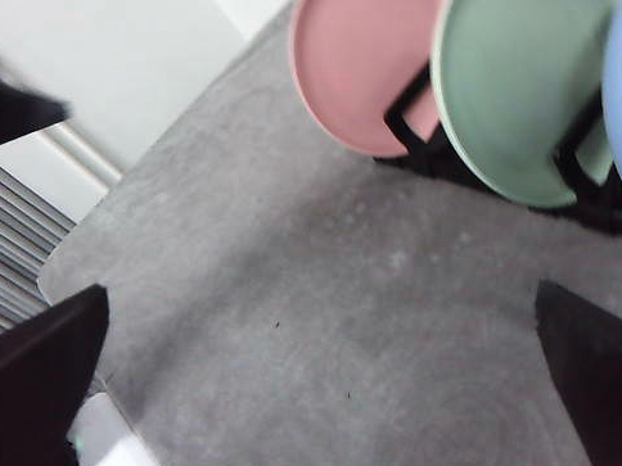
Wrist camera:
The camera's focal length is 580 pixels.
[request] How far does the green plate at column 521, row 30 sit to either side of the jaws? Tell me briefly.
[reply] Something like 14.4 cm to the right.
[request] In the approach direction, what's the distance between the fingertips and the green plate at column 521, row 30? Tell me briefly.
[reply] 32.3 cm in the pointing direction.
